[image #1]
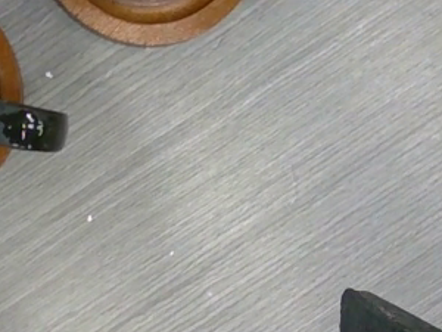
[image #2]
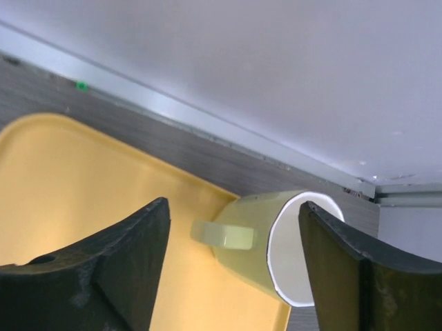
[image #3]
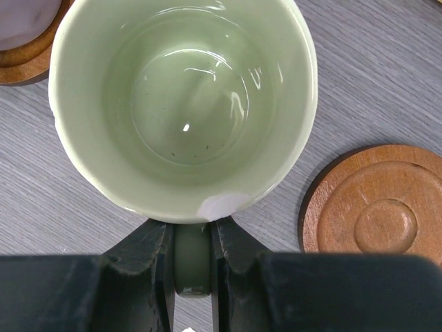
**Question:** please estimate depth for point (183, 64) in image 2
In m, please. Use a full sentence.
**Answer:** The estimated depth of point (183, 64) in image 2 from the camera is 0.246 m.

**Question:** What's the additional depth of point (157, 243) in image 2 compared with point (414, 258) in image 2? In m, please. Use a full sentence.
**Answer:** Along the depth axis, point (157, 243) in image 2 lies beyond point (414, 258) in image 2 by 0.054 m.

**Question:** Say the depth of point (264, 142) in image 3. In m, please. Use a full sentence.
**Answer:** The camera is separated from point (264, 142) in image 3 by 0.114 m.

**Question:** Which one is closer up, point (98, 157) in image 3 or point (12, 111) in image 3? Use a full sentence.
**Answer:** Between point (98, 157) in image 3 and point (12, 111) in image 3, the lens is nearest to point (98, 157) in image 3.

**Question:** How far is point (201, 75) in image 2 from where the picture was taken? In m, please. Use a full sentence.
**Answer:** The image puts point (201, 75) in image 2 at a depth of 0.255 m.

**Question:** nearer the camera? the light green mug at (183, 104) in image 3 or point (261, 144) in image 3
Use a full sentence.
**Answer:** Checking the light green mug at (183, 104) in image 3 against point (261, 144) in image 3, the one with less depth is point (261, 144) in image 3.

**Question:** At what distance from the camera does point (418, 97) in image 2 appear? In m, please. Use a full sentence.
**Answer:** From where the picture was taken, point (418, 97) in image 2 is about 0.211 m away.

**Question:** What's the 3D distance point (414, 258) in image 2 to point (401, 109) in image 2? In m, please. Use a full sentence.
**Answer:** The straight-line distance between point (414, 258) in image 2 and point (401, 109) in image 2 is 0.202 m.

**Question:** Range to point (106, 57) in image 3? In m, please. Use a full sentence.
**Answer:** Seen from the camera, point (106, 57) in image 3 lies at a depth of 0.108 m.

